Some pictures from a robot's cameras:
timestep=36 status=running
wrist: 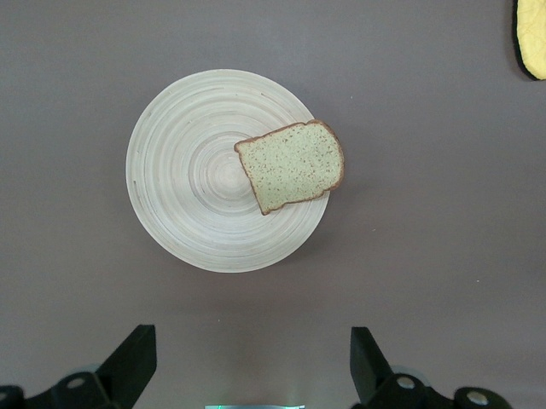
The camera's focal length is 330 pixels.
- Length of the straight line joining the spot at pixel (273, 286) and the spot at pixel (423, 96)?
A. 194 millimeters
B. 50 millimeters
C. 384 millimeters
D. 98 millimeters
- C
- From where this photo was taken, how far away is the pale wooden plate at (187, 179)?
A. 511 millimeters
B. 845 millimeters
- A
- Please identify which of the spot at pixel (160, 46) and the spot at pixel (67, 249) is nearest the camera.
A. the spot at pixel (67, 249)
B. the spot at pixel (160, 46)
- B
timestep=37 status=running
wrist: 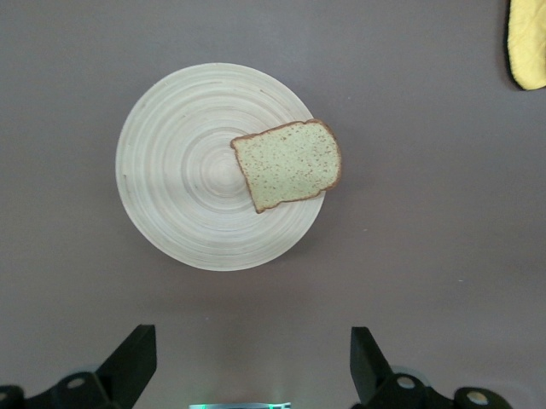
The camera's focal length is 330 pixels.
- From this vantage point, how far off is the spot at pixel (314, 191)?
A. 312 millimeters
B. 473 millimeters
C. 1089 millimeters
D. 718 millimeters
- B
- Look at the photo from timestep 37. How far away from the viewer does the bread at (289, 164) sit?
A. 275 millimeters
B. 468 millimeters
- B
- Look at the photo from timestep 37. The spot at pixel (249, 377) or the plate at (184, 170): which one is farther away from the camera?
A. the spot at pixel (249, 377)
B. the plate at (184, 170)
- A
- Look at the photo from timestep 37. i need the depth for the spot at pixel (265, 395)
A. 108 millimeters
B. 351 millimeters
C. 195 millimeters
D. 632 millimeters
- D
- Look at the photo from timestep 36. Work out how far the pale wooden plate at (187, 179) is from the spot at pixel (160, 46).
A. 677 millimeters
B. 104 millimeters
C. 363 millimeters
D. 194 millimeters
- D
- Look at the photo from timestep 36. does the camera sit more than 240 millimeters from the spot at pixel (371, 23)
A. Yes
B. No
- A
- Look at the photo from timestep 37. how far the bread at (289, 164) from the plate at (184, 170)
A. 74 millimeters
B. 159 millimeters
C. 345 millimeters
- B
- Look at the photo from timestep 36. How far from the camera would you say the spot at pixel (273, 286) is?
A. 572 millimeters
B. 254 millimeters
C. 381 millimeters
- A
